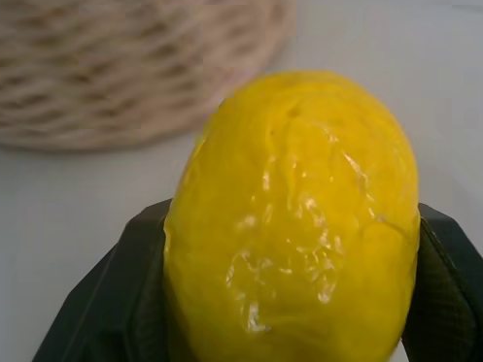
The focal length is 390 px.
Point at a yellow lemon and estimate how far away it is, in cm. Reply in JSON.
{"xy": [292, 224], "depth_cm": 5.9}
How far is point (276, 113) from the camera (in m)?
0.07
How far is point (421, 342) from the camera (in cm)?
7.2
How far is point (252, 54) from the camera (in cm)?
16.2
